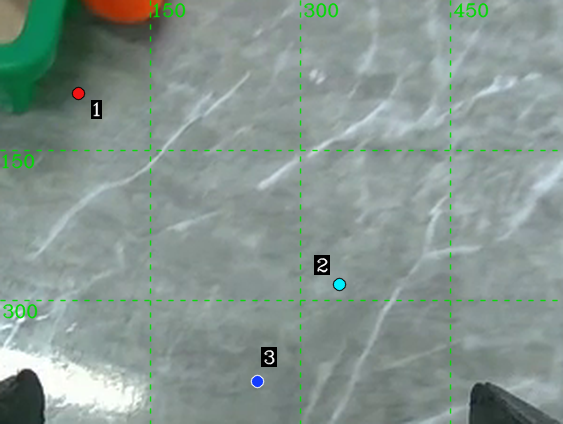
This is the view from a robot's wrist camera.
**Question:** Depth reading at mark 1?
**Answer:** 33.6 cm from the camera.

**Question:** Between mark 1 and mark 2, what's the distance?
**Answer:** Somewhere around 14.3 cm.

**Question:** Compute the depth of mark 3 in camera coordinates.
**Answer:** Depth: 30.8 cm.

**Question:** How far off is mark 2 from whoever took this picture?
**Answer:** The camera is 33.2 cm from mark 2.

